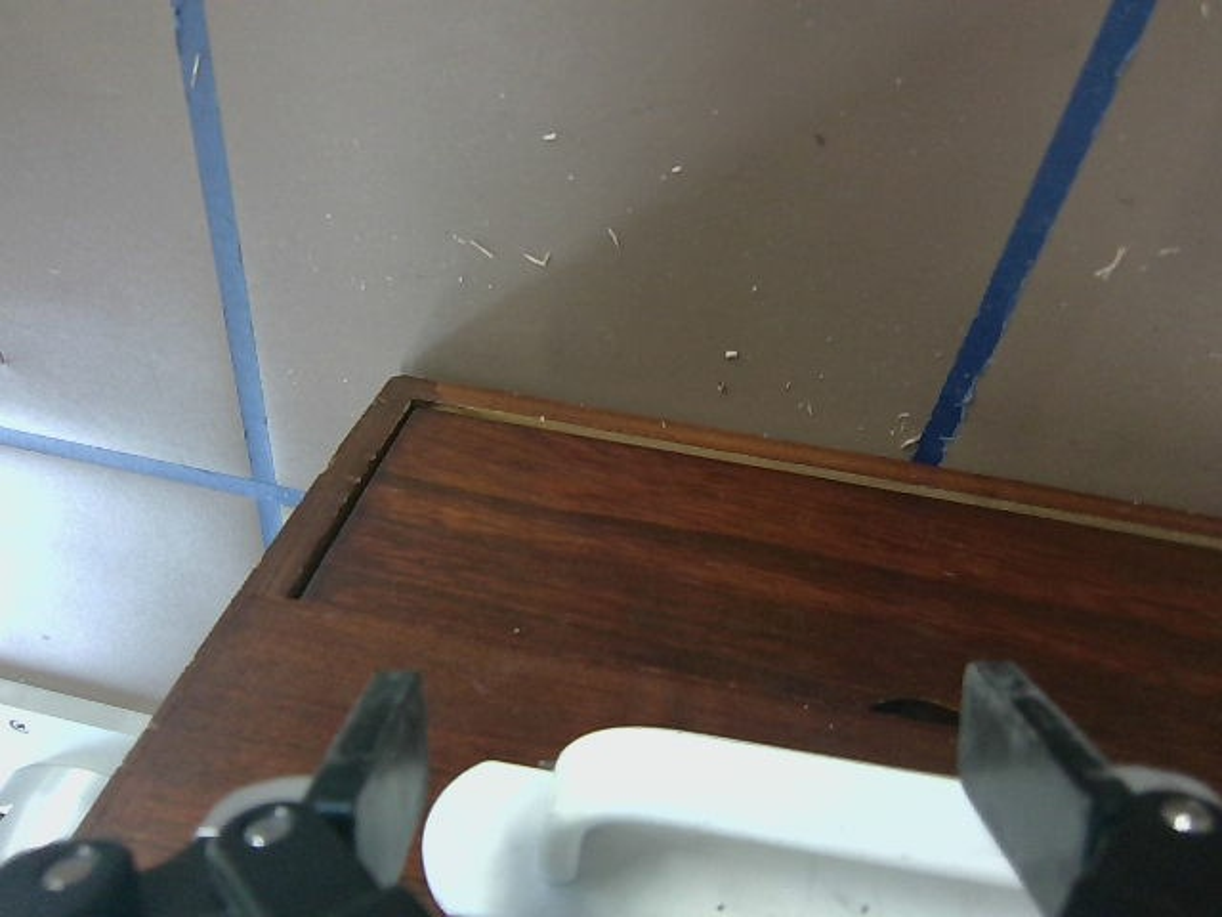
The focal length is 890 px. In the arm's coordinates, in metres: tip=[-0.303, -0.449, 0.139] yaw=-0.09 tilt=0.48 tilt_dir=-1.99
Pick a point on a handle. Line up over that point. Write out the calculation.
Handle: pixel (762, 814)
Going straight down, the gripper lands at: (748, 297)
Offset right in the image ≈ 0.016 m
Offset up in the image ≈ -0.033 m
Image right, in the arm's axes = (cos(yaw), sin(yaw)) = (cos(-0.09), sin(-0.09)) = (0.996, -0.090)
Image up, in the arm's axes = (-sin(yaw), cos(yaw)) = (0.090, 0.996)
Move = offset right × image right + offset up × image up = 0.016 × (0.996, -0.090) + (-0.033) × (0.090, 0.996) = (0.013, -0.034) m
Goal = tip + move = (-0.303, -0.449) + (0.013, -0.034) = (-0.290, -0.483) m
Length of the move = √(0.013² + (-0.034)²) = 0.036 m
Lined up to begin with (within 0.02 m)? 0.036 ≥ 0.02, so no
